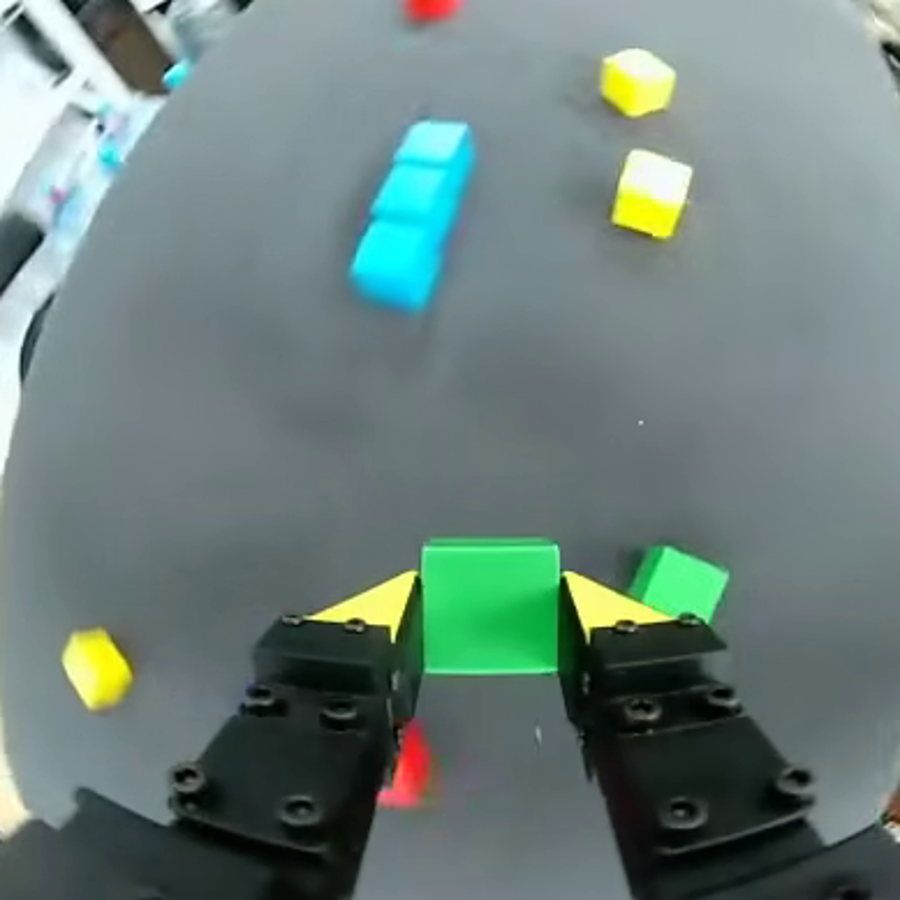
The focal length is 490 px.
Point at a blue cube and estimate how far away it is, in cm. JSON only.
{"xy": [399, 257], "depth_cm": 21.6}
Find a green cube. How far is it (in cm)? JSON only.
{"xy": [491, 591], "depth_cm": 9.9}
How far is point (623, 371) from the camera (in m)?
0.221
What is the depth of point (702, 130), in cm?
25.7
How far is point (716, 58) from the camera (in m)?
0.277
